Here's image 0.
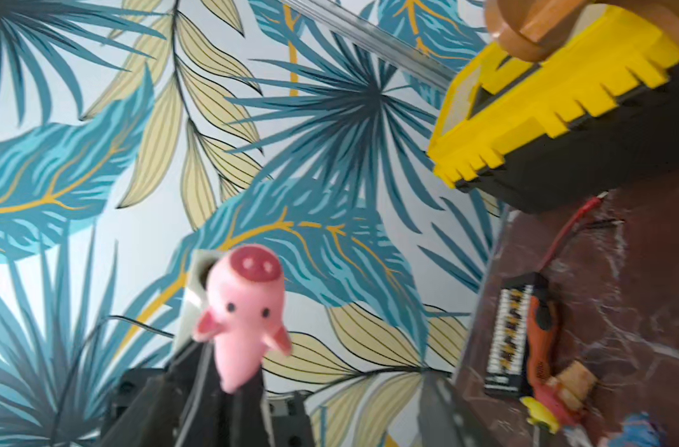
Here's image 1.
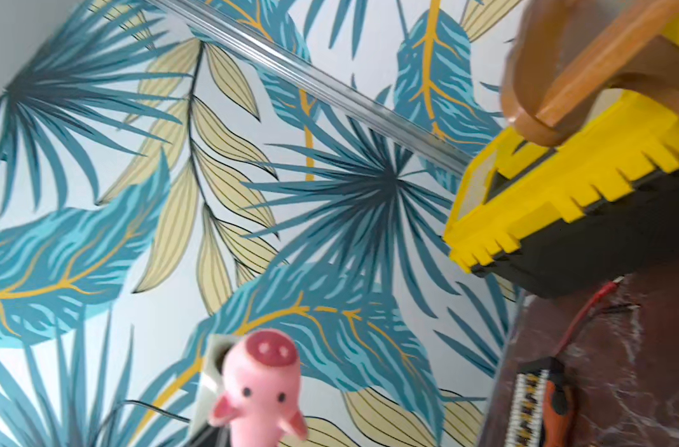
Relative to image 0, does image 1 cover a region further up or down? Up
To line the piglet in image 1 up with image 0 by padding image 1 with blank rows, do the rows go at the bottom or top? Bottom
